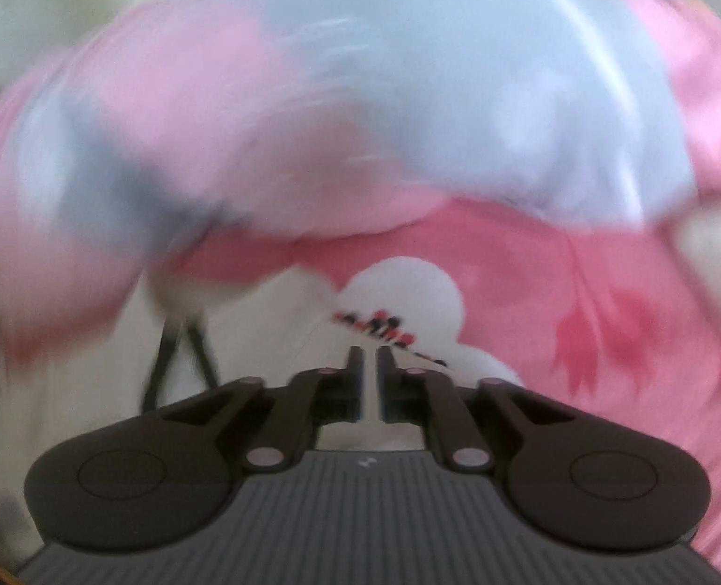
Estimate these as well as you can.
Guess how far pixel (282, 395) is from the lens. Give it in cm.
Approximately 8.4 centimetres

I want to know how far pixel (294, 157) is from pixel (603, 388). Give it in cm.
Approximately 23.1 centimetres

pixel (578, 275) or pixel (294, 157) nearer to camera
Pixel (294, 157)

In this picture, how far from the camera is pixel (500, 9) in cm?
Approximately 11.4 centimetres

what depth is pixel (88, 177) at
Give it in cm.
Approximately 20.5 centimetres

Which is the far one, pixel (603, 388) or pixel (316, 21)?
Pixel (603, 388)

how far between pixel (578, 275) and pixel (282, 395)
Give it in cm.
Approximately 24.2 centimetres

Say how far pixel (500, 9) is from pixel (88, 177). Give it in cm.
Approximately 30.1 centimetres

